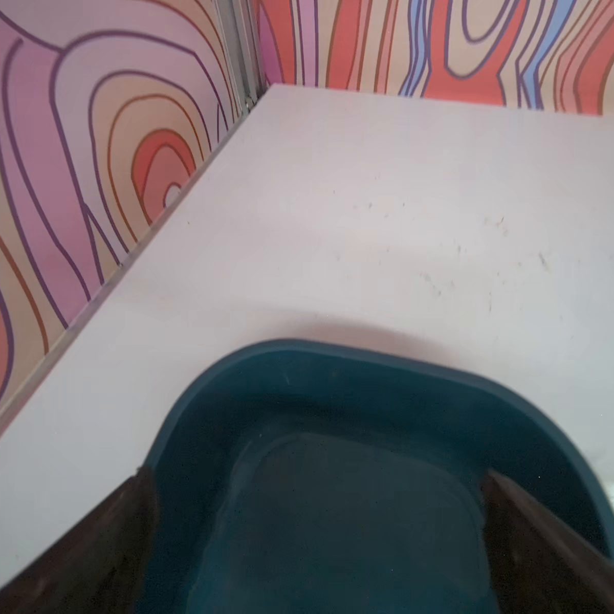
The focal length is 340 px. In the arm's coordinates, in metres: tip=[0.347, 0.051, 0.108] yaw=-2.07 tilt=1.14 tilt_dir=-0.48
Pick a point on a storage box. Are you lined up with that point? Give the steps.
Storage box: pixel (353, 355)
Going straight down, the gripper lands at: (322, 538)
Offset right in the picture ~ 0.018 m
Offset up in the picture ~ 0.059 m
Picture right, in the arm's axes = (cos(yaw), sin(yaw)) = (cos(-2.07), sin(-2.07)) = (-0.479, -0.878)
Picture up, in the arm's axes = (-sin(yaw), cos(yaw)) = (0.878, -0.479)
Move = offset right * picture right + offset up * picture up = 0.018 * (-0.479, -0.878) + 0.059 * (0.878, -0.479) = (0.043, -0.044) m
New position = tip + move = (0.347, 0.051) + (0.043, -0.044) = (0.390, 0.007) m
Length of the move = sqrt(0.043**2 + (-0.044)**2) = 0.062 m
Lined up (within 0.02 m)? 0.062 >= 0.02, so no
